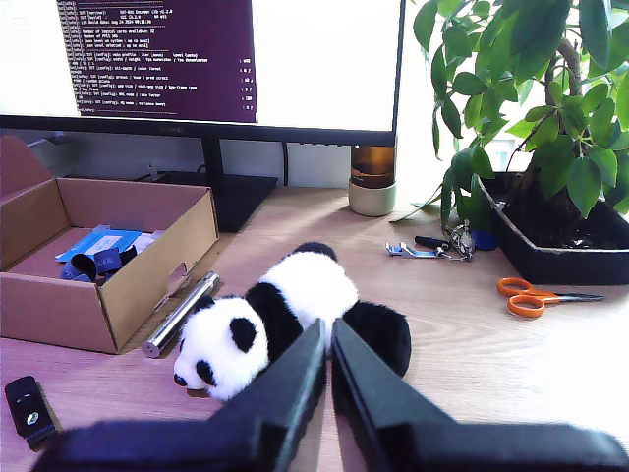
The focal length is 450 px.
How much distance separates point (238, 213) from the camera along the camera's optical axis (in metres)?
0.601

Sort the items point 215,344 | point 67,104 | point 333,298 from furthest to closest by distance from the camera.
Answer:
1. point 67,104
2. point 333,298
3. point 215,344

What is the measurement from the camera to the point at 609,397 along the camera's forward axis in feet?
1.090

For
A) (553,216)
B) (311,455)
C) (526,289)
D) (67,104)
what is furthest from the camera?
(67,104)

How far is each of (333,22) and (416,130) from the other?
0.808 ft

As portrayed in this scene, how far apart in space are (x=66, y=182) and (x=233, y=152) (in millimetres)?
249

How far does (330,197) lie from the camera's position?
67.4cm

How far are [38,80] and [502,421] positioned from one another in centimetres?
63.3

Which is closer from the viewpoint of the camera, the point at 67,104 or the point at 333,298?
the point at 333,298

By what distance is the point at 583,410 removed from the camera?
32.2cm

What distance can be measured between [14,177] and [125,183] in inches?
5.97

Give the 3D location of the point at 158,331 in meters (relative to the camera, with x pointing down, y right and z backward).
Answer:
(0.081, -0.136, -0.377)

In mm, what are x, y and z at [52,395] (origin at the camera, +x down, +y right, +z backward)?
(120, -200, -336)

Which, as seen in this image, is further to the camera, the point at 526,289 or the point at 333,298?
the point at 526,289

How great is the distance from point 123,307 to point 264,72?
0.974 feet

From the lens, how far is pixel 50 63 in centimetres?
55.1

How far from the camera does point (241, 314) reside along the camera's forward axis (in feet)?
1.086

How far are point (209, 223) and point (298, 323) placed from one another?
0.235 m

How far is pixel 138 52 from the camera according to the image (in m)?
0.524

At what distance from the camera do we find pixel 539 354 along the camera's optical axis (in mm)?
374

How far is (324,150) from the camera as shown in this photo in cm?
68.8

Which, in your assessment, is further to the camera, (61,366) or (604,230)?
(604,230)

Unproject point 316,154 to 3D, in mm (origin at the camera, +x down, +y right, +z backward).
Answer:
(-126, -5, -693)
